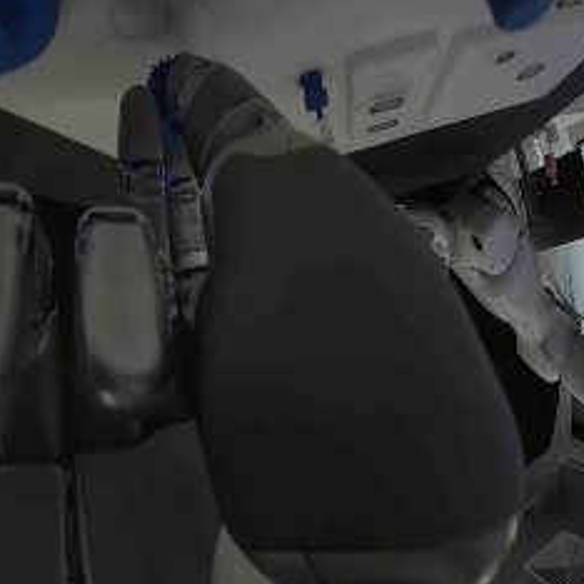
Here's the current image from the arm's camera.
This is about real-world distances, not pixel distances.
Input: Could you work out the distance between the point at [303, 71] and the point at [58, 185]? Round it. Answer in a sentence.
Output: That's roughly 21 cm.
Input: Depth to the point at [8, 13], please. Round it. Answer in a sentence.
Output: I'd estimate 6 cm.
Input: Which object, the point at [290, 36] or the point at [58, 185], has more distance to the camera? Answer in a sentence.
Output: The point at [58, 185] is more distant.
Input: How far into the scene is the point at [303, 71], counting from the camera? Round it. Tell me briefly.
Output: 16 cm from the camera.
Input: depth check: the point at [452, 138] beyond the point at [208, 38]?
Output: Yes
